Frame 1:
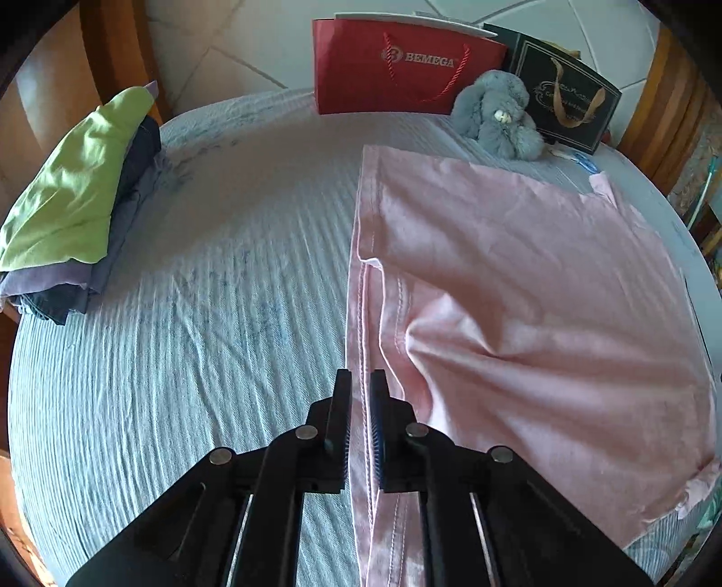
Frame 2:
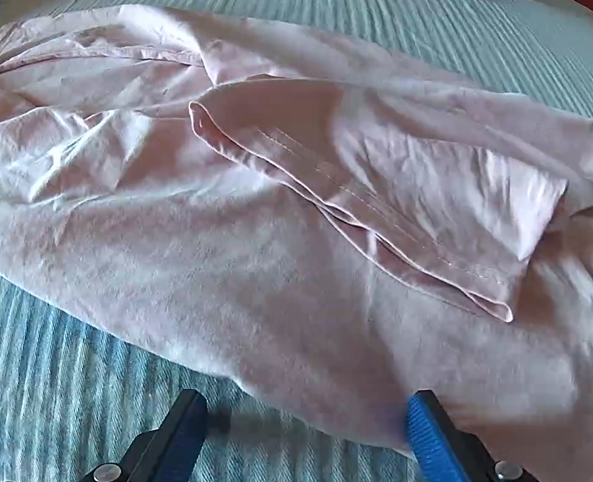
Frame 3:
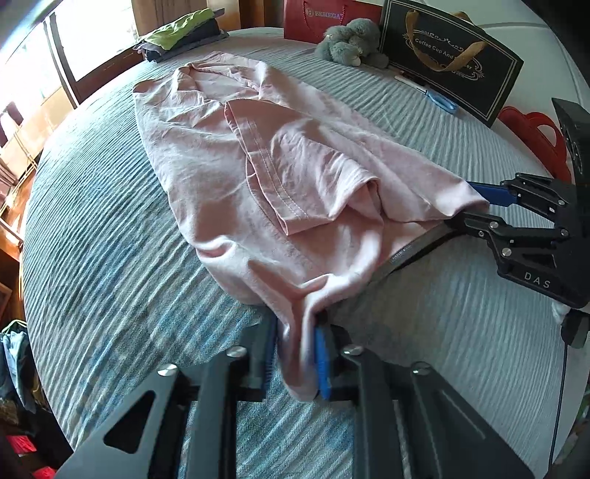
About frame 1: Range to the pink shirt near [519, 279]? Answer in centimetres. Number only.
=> 18.6
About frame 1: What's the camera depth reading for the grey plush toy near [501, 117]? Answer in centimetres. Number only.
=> 24.8
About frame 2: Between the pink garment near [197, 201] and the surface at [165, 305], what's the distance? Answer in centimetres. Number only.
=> 4.2
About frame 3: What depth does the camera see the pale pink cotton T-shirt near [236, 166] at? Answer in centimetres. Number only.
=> 16.4
